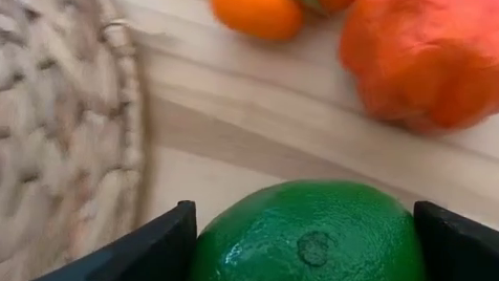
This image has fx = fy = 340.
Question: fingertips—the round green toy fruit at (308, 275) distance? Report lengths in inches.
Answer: 1.3

